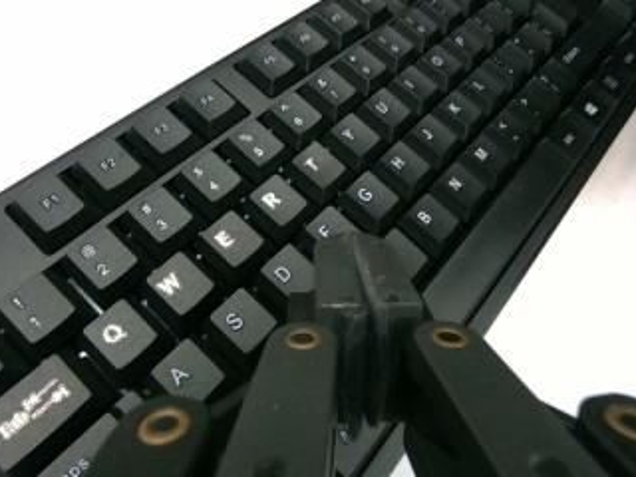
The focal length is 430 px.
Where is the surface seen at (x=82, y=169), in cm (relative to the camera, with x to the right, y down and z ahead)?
(-6.7, -2.0, 12.2)

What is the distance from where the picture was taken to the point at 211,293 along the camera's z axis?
0.116 metres

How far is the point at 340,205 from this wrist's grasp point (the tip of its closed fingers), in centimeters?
3.1

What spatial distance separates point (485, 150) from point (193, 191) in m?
0.104

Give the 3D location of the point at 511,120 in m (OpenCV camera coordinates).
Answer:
(0.075, -0.046, 0.167)

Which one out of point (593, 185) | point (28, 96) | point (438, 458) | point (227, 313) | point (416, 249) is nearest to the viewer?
point (438, 458)

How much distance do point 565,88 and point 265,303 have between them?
158 millimetres

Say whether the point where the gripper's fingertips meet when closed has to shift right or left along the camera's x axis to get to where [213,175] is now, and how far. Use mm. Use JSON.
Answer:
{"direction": "left", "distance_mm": 40}

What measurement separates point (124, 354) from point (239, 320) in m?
0.029

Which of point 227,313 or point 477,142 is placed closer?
point 227,313

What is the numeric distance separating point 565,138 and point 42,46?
20.8cm

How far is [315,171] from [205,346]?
0.204 feet

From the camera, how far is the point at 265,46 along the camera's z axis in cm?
15.5

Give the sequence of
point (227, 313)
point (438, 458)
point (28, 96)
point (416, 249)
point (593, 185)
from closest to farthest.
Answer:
1. point (438, 458)
2. point (227, 313)
3. point (416, 249)
4. point (28, 96)
5. point (593, 185)

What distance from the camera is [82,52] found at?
0.552 ft

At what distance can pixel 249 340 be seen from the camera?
0.112 meters

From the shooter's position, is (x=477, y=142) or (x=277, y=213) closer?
(x=277, y=213)

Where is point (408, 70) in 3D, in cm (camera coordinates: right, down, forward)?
(3.5, -6.5, 16.6)

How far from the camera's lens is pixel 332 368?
64 mm

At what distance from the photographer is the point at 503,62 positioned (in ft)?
0.594

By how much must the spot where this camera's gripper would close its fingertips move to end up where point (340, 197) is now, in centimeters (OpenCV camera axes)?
(-0.1, -2.1, 2.5)

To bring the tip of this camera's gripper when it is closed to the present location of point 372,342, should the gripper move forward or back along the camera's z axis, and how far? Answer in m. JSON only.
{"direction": "back", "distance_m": 0.035}

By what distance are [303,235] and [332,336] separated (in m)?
0.061

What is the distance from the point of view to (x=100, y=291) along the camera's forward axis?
109 mm

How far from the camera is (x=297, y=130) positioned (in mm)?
142

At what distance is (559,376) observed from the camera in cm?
14.7

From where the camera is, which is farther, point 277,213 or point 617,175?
point 617,175
